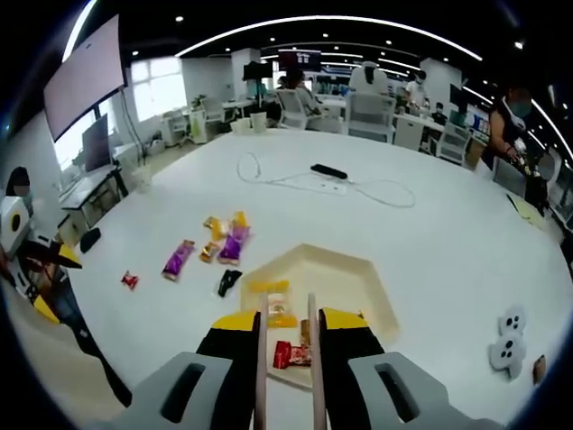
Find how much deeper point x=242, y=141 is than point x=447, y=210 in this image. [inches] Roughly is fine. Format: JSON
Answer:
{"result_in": 18}
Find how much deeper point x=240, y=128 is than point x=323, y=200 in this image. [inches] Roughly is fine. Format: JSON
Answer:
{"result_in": 20}
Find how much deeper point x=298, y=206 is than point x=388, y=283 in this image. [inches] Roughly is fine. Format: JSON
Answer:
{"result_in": 7}
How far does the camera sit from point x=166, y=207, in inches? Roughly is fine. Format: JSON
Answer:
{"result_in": 18}
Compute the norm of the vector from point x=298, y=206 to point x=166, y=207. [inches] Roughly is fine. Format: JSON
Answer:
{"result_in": 14}
